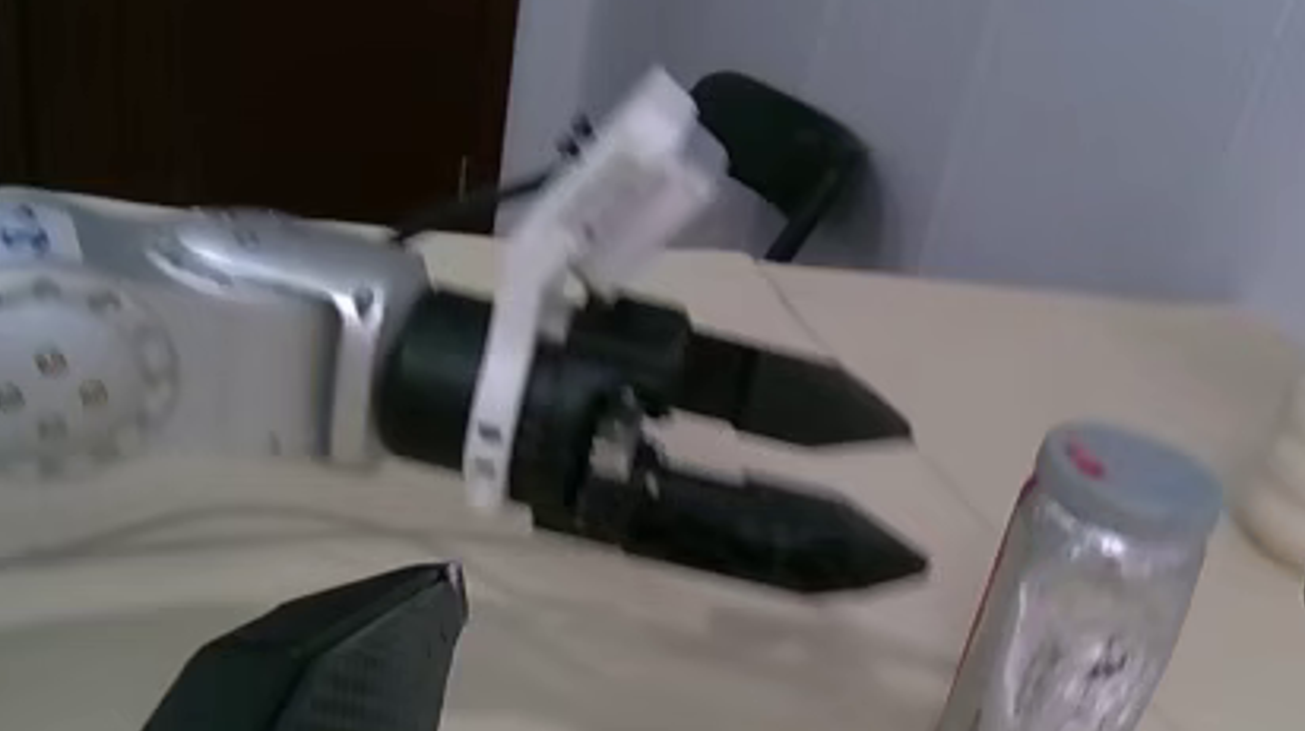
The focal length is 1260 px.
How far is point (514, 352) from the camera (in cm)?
29.9
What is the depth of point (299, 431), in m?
0.31
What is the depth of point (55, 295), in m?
0.27
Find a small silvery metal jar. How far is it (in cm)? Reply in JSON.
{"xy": [1116, 514], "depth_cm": 33.1}
